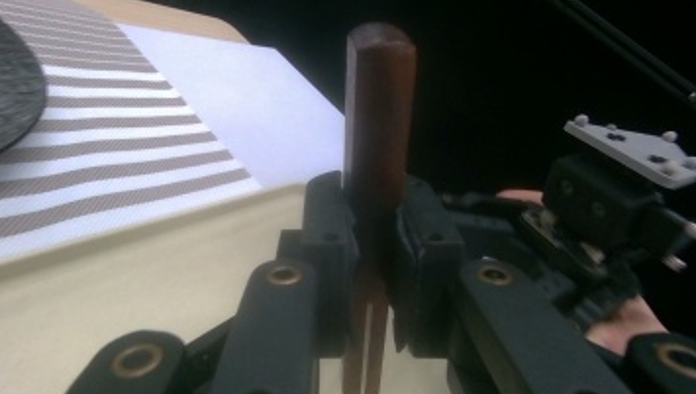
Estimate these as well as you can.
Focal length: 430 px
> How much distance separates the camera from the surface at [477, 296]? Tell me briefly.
6.9 cm from the camera.
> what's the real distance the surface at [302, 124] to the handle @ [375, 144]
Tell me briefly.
Just about 40.8 cm.
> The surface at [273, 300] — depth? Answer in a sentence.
I'd say 6.6 cm.
